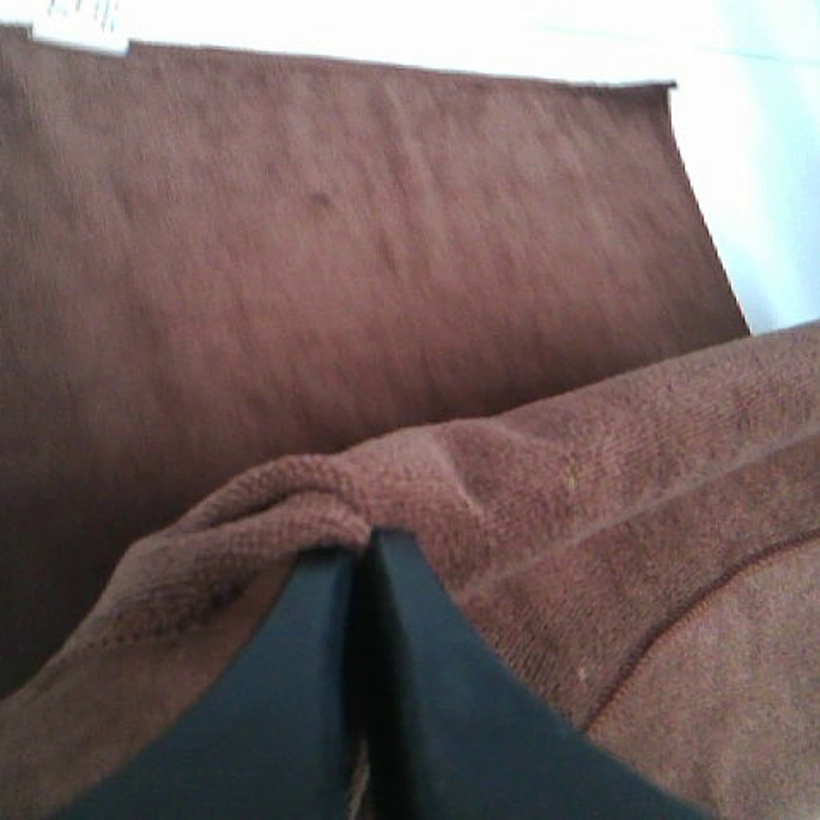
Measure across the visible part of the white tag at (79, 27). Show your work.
True size ≈ 2.7 cm
Endpoints: (33, 27), (125, 27)
Size in the image = 125 - 33 = 92 px
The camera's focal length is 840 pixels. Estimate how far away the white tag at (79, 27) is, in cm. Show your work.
Depth = focal length * true size / size in the image = 840 * 2.7 / 92 = 24.7 cm
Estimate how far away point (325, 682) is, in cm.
8.0
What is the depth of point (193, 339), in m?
0.240
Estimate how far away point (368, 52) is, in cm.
31.0
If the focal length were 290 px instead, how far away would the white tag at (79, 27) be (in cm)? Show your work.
Depth = focal length * true size / size in the image = 290 * 2.7 / 92 = 8.5 cm
